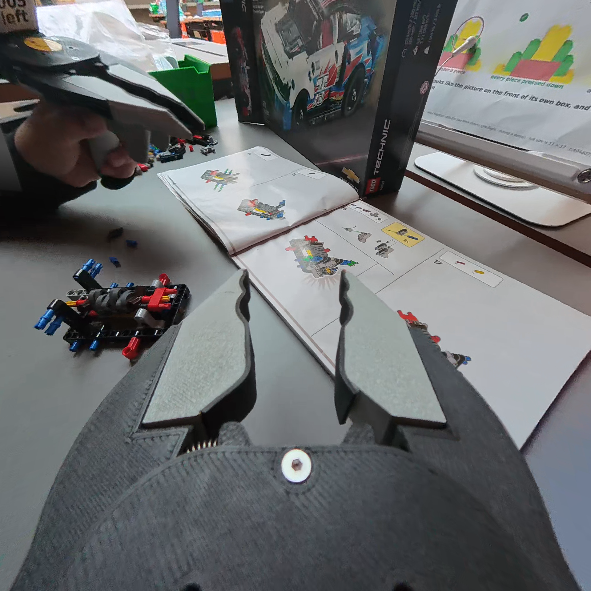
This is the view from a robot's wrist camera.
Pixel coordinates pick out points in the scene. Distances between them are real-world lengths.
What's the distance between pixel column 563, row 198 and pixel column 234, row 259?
42.6 centimeters
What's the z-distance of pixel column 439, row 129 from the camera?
28.8 centimeters
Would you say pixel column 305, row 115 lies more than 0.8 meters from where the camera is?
no
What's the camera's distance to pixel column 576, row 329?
19.4 centimeters
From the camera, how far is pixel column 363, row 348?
8.3 centimeters
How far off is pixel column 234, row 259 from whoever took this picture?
26.2 centimeters
